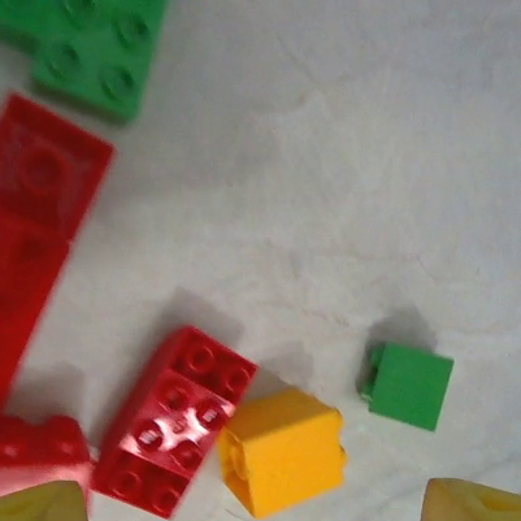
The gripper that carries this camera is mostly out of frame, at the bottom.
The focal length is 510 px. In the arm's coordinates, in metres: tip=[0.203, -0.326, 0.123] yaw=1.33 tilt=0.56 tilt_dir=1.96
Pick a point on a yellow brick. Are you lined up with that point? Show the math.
Yellow brick: at (283, 455)
Where the gripper would land: (120, 378)
Gap right in the image ~ 0.050 m
Gap up in the image ~ -0.027 m
Image right, in the arm's axes = (cos(yaw), sin(yaw)) = (cos(1.33), sin(1.33)) = (0.238, 0.971)
Image up, in the arm's axes = (-sin(yaw), cos(yaw)) = (-0.971, 0.238)
Move = gap right * image right + gap up * image up = 0.050 * (0.238, 0.971) + (-0.027) * (-0.971, 0.238) = (0.038, 0.042) m
Goal = tip + move = (0.203, -0.326) + (0.038, 0.042) = (0.241, -0.284) m
Length of the move = sqrt(0.038**2 + 0.042**2) = 0.057 m
Lined up (within 0.02 m)? 0.057 >= 0.02, so no
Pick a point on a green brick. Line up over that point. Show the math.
Green brick: at (404, 389)
Where the gripper would land: (120, 378)
Gap right in the image ~ 0.116 m
Gap up in the image ~ -0.015 m
Image right, in the arm's axes = (cos(yaw), sin(yaw)) = (cos(1.33), sin(1.33)) = (0.238, 0.971)
Image up, in the arm's axes = (-sin(yaw), cos(yaw)) = (-0.971, 0.238)
Move = gap right * image right + gap up * image up = 0.116 * (0.238, 0.971) + (-0.015) * (-0.971, 0.238) = (0.042, 0.109) m
Goal = tip + move = (0.203, -0.326) + (0.042, 0.109) = (0.245, -0.217) m
Length of the move = sqrt(0.042**2 + 0.109**2) = 0.117 m
Already lined up (within 0.02 m)? 0.117 >= 0.02, so no
